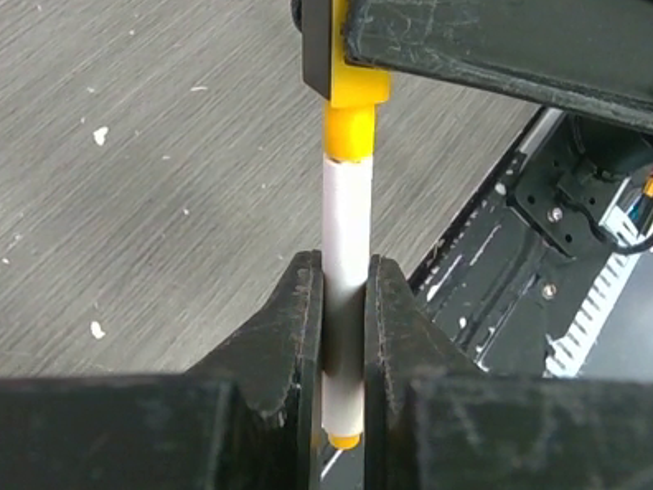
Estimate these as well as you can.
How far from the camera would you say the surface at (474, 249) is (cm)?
43.8 cm
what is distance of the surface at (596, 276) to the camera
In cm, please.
46.9 cm
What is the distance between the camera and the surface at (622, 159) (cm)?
45.5 cm
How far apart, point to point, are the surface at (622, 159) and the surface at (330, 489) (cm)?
30.1 cm
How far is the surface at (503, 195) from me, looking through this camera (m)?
0.456 m
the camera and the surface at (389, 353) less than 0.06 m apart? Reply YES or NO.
NO
